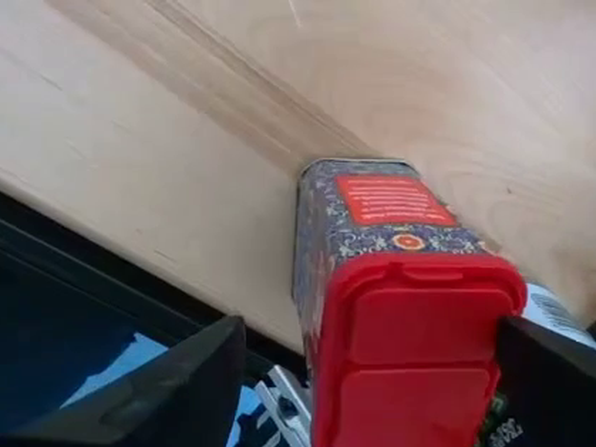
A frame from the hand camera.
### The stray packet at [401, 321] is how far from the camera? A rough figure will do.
10 cm

